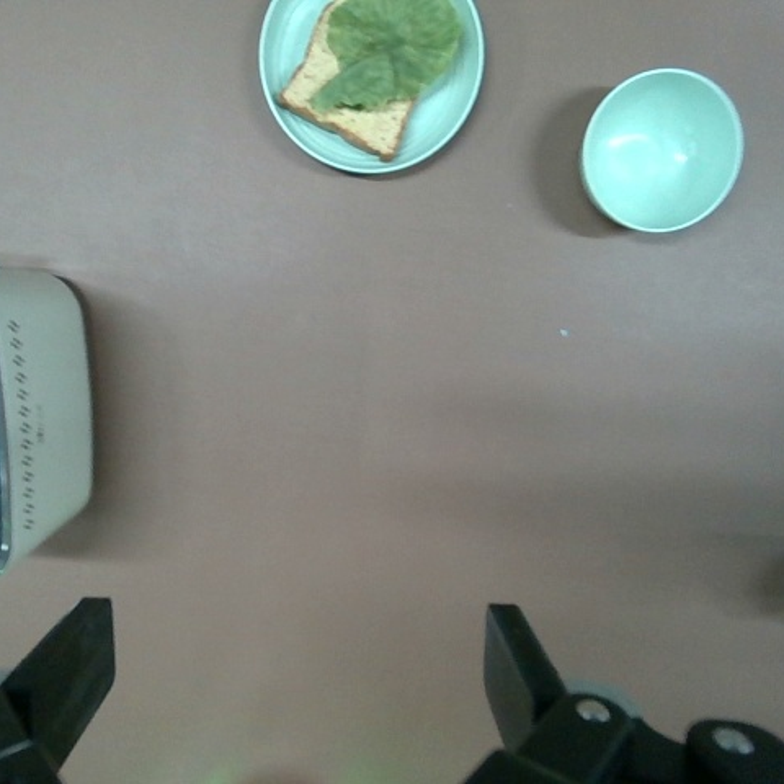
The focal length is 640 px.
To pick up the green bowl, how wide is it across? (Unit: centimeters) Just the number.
13.6
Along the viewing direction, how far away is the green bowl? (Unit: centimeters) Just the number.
57.6
